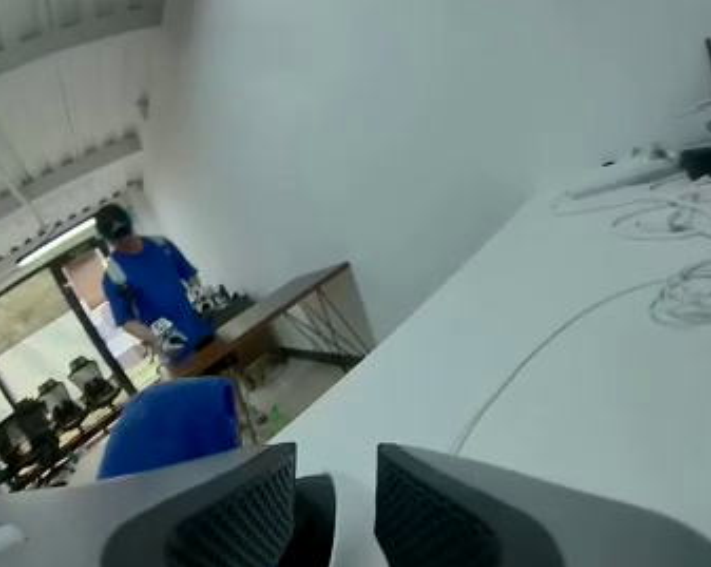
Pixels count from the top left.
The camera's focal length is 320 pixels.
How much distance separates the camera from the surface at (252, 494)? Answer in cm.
about 7.9 cm
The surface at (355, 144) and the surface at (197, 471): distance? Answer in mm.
about 1218 mm
